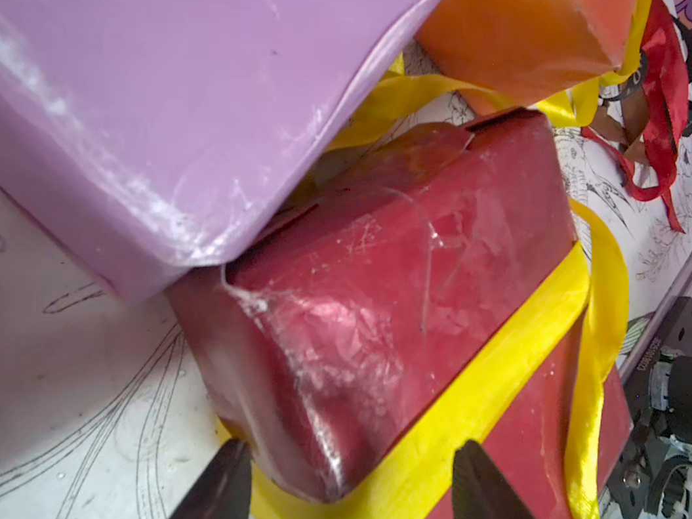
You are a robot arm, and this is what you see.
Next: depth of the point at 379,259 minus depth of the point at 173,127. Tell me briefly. The point at 379,259 sits 3.1 centimetres further back.
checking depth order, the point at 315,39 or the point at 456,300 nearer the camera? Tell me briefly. Looks like the point at 315,39.
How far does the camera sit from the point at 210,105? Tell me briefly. I'd say 8.3 centimetres.
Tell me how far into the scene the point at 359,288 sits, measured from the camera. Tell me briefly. Roughly 10.6 centimetres from the viewpoint.
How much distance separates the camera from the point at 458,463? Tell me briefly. I'd estimate 9.9 centimetres.
